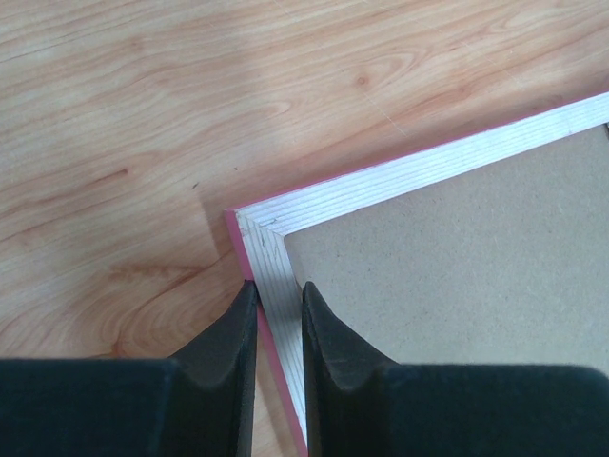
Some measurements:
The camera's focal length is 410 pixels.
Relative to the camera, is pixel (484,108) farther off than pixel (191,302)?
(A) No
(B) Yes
B
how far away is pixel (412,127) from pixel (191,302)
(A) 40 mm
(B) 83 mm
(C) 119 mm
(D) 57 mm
C
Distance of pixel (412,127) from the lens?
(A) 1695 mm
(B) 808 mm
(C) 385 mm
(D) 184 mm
D
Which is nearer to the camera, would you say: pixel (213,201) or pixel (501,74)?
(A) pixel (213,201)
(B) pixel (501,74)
A
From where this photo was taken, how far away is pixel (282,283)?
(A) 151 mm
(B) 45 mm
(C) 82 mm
A
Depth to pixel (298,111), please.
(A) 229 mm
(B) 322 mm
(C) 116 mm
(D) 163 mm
D
